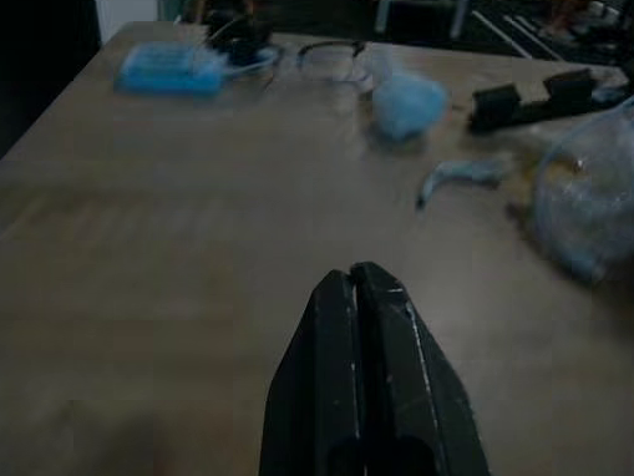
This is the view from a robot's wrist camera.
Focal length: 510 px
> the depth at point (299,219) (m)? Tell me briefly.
About 0.315 metres from the camera.
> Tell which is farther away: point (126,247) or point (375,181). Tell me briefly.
Point (375,181) is farther.
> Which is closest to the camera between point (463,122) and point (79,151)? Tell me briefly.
Looks like point (79,151).
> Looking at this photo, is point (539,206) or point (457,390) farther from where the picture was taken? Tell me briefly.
point (539,206)
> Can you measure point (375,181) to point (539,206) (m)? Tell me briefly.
Roughly 0.107 metres in a straight line.
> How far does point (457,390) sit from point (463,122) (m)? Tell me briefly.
It comes to 0.409 metres.
